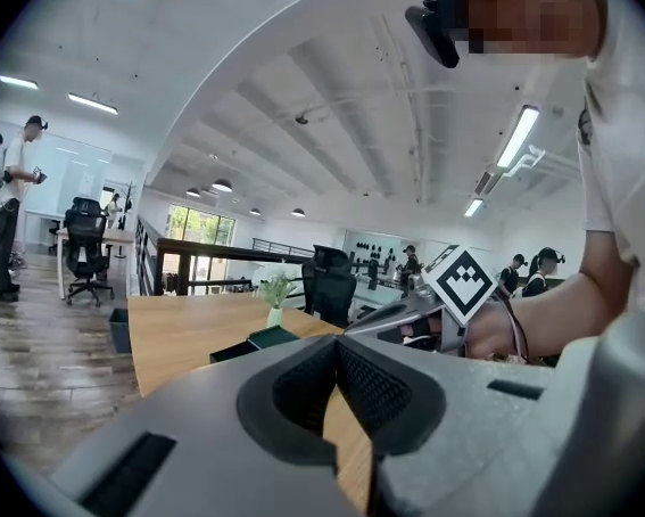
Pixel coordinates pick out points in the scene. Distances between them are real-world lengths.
Distance of the spot at (x=451, y=329) relative to the spot at (x=240, y=117)? Around 4.74 m.
How long would a straight line from the spot at (x=381, y=293) to the spot at (x=185, y=142) be? Around 6.08 m.
What is the Euclidean distance between the spot at (x=273, y=370) and the spot at (x=315, y=221)? Around 6.29 m.
Hey, which is nearer the camera, the spot at (x=451, y=329) or the spot at (x=381, y=293)? The spot at (x=451, y=329).
